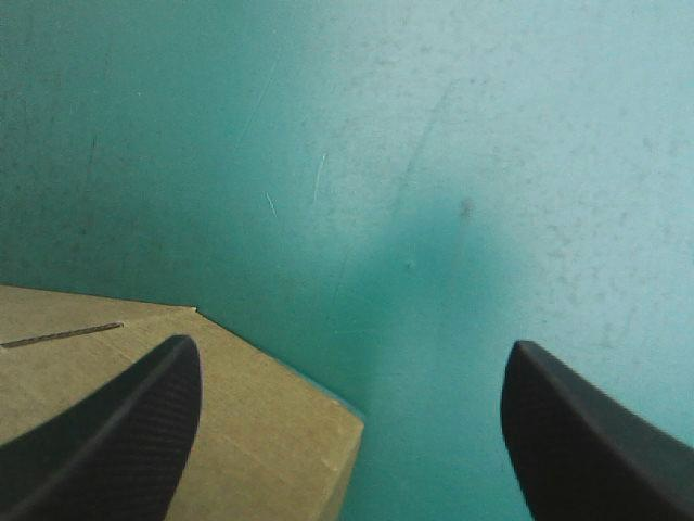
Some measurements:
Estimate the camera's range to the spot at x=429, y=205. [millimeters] About 254 mm
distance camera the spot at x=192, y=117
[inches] About 10.7 in
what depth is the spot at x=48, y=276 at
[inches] About 11.5 in
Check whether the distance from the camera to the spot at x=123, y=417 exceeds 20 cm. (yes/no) No
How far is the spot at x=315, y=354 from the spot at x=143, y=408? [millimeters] About 180 mm
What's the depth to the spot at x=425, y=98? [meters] About 0.251 m
